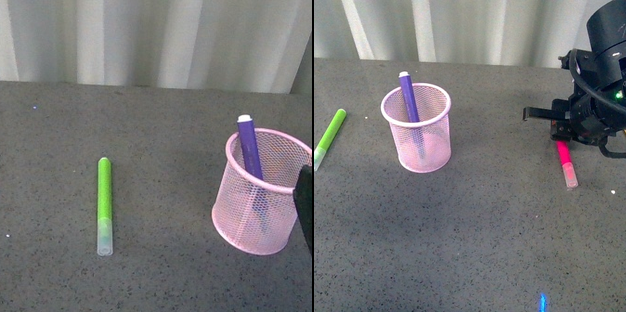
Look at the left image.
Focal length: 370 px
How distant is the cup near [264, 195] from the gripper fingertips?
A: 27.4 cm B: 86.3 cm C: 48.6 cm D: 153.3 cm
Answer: A: 27.4 cm
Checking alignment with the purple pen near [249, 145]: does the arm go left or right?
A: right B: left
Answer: A: right
